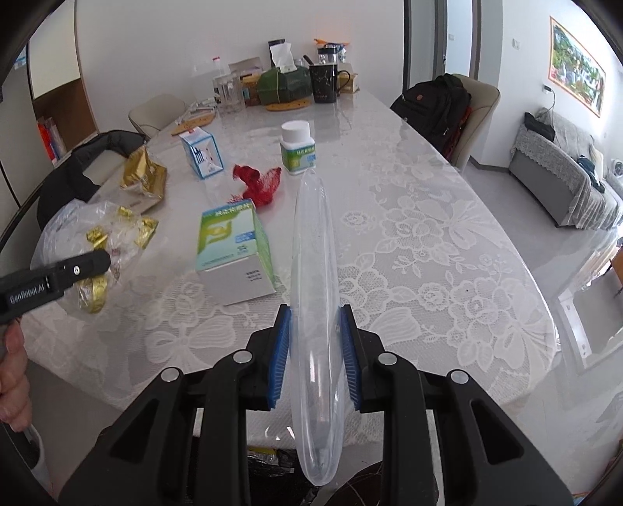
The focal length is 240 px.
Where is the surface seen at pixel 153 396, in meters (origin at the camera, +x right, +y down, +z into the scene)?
(-0.049, 0.042, 0.049)

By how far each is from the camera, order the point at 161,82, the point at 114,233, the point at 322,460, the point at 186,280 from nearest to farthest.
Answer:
the point at 322,460, the point at 114,233, the point at 186,280, the point at 161,82

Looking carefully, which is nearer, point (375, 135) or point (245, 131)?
point (375, 135)

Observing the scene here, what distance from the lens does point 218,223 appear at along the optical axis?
0.18 metres

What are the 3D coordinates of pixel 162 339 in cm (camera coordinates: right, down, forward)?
(-13.3, 7.3, 16.5)

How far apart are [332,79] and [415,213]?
550 mm

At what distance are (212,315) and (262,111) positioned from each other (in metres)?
0.64

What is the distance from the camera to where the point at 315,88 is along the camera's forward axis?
58.3 cm

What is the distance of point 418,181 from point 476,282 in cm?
16.7

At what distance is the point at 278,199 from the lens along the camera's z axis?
0.28 meters

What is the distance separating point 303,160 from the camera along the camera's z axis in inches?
11.94

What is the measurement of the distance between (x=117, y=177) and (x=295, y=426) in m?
0.69

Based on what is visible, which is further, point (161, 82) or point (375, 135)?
point (161, 82)

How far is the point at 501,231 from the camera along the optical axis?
22.3 centimetres

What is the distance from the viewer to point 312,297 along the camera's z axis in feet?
0.45

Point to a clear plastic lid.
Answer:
[315, 280]

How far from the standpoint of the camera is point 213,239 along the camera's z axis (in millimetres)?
172

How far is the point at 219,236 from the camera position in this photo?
17.4 cm
